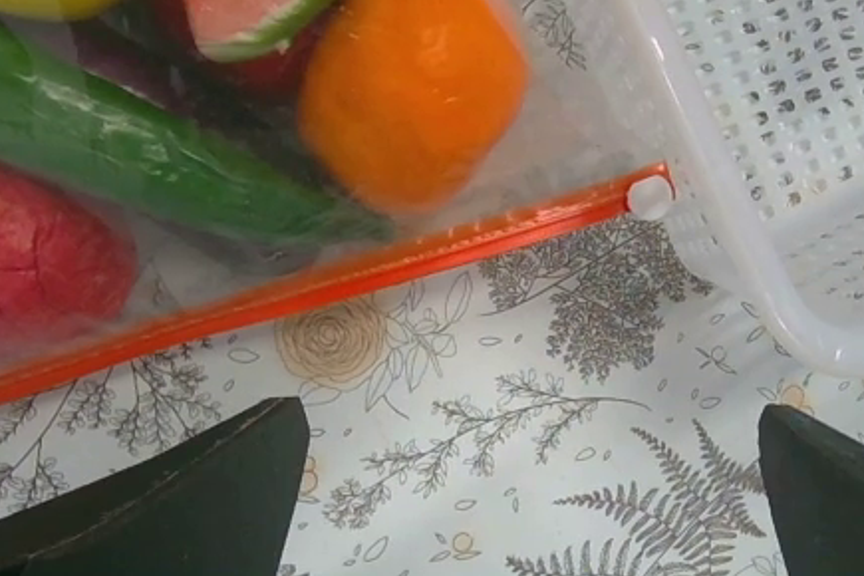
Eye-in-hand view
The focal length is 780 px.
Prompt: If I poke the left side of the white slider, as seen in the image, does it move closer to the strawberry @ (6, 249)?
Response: no

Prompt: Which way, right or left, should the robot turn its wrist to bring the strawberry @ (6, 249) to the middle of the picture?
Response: left

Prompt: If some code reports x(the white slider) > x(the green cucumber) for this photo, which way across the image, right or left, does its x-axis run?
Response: right

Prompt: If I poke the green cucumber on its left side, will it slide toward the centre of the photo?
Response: yes

